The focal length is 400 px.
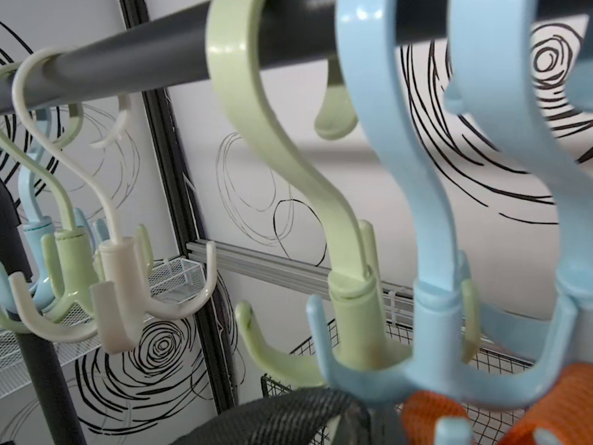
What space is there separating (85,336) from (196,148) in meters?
0.59

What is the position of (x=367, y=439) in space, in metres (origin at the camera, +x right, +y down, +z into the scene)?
(0.015, 0.042, 0.083)

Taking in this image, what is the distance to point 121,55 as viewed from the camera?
0.14m

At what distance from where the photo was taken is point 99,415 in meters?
0.80

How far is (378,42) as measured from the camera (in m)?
0.06

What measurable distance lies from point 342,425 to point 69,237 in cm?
21.0

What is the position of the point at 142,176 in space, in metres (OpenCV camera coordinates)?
(-0.277, -0.082, 0.804)

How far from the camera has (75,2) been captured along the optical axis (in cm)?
70.1

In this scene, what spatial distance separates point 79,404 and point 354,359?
2.647 feet

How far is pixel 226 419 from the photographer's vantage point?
5.04 inches

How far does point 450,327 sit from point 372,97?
59 mm

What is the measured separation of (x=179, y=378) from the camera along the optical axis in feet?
2.95

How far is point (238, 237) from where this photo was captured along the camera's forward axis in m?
0.79

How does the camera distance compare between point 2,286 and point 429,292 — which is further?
point 2,286

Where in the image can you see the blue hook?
(497, 393)

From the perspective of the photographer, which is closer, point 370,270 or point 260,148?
point 260,148

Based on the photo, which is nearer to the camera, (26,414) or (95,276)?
(95,276)

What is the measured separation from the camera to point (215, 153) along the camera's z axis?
744 mm
